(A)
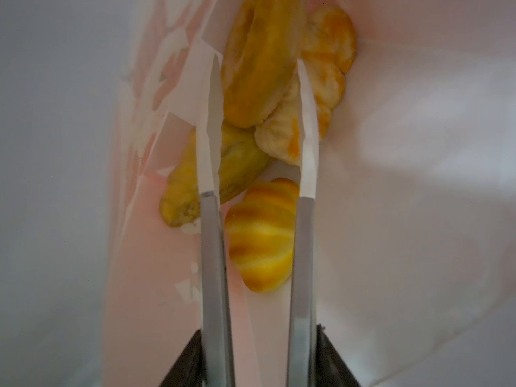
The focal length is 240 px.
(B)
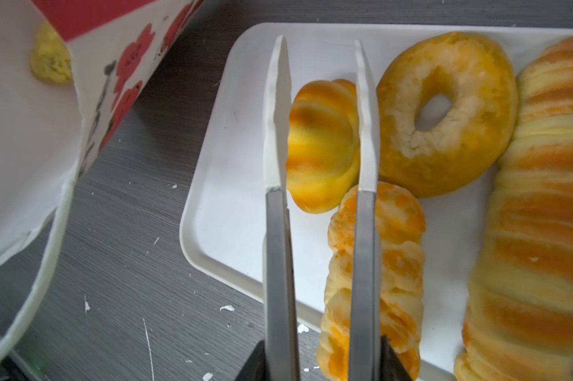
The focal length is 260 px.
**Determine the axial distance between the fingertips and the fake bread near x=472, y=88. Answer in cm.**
10.0 cm

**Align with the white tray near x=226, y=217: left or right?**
left

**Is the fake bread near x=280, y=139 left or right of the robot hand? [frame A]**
right

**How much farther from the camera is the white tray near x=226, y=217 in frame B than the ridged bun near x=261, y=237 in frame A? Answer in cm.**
8.2 cm

